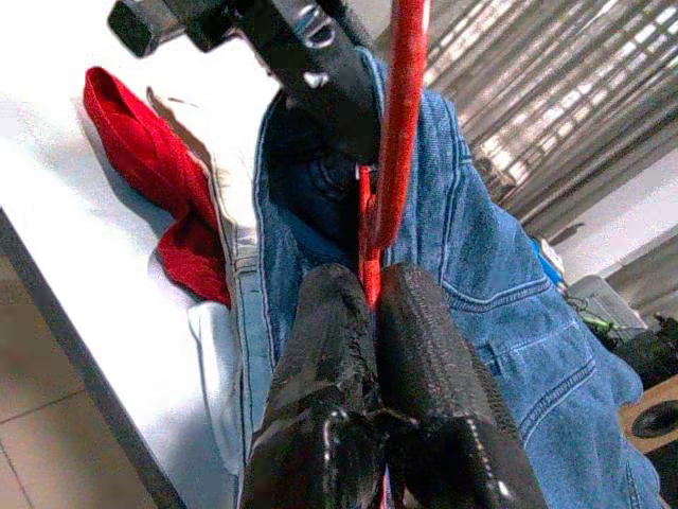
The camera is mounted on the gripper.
Looking at point x=217, y=333 and the red cloth at pixel x=160, y=191, the one further back is the red cloth at pixel x=160, y=191.
Between point x=129, y=331 and point x=648, y=426, the more distant from the lens is point x=648, y=426.
Taking depth into account, the red cloth at pixel x=160, y=191 and point x=481, y=422 are 281 millimeters apart.
The straight-line distance between point x=373, y=270 and point x=129, y=331 is 173 millimeters.
